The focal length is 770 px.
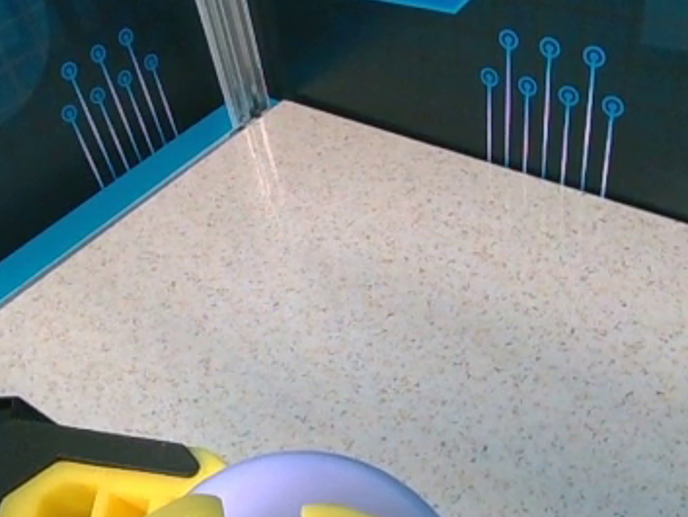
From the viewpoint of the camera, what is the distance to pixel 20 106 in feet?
2.323

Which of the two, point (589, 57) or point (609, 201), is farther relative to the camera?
point (609, 201)

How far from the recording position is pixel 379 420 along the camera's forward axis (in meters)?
0.536

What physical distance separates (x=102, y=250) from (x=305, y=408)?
0.959 ft

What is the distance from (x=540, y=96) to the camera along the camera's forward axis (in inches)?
26.11

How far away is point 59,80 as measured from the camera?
0.731 m

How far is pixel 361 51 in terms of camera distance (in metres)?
0.769

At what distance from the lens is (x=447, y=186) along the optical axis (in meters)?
0.719

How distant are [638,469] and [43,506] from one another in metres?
0.434

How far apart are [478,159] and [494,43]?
119mm

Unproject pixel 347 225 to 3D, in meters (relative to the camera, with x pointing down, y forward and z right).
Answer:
(-0.030, 0.698, 0.002)

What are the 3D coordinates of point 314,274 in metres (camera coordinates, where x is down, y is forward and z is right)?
(0.013, 0.655, -0.026)

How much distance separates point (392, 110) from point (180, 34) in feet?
0.826

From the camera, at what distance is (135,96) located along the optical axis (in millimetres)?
809

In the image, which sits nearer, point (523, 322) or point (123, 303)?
point (523, 322)

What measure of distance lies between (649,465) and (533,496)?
7.4 centimetres

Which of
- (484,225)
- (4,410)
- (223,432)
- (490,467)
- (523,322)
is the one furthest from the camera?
(484,225)

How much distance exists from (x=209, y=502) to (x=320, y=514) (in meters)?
0.013

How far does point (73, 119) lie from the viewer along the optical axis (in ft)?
2.495

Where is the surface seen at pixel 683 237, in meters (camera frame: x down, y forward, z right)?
(-0.017, 0.628, 0.264)

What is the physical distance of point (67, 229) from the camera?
772mm

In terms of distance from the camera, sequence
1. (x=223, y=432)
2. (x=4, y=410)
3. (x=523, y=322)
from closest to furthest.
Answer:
(x=4, y=410)
(x=223, y=432)
(x=523, y=322)

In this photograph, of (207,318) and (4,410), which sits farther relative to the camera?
(207,318)
